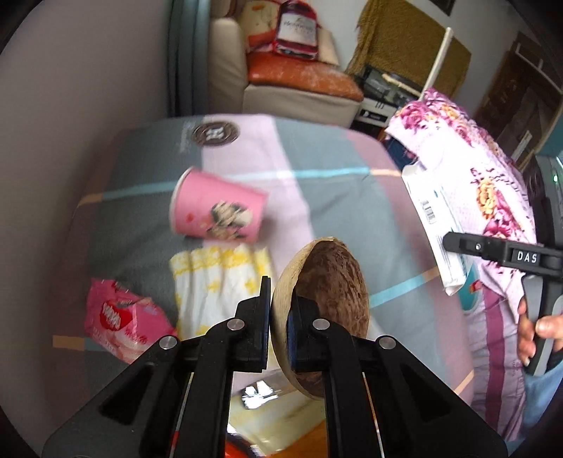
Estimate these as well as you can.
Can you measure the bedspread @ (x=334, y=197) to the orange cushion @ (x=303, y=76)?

92.0 centimetres

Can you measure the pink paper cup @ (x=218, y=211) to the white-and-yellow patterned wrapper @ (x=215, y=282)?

7.2 centimetres

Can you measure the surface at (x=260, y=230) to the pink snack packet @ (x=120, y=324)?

18.6 centimetres

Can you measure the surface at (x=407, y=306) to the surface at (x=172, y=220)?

30.3 centimetres

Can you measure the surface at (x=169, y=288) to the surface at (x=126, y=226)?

10.3 centimetres

